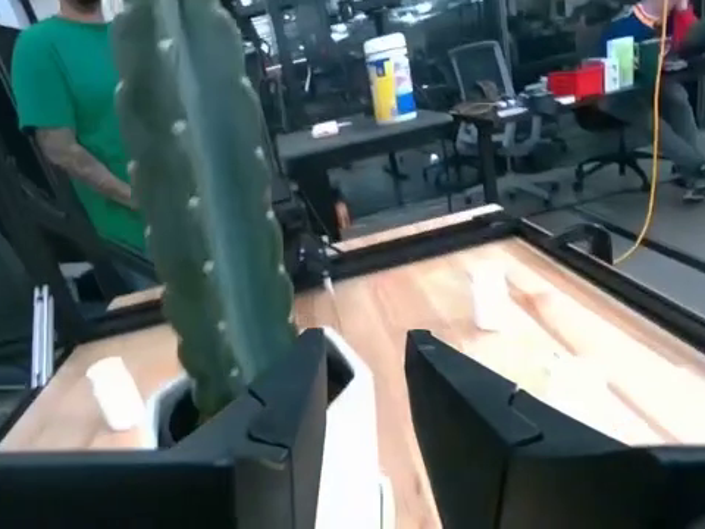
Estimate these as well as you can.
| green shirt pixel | (69, 102) |
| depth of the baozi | Not in frame. |
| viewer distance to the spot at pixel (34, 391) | 625 mm. |
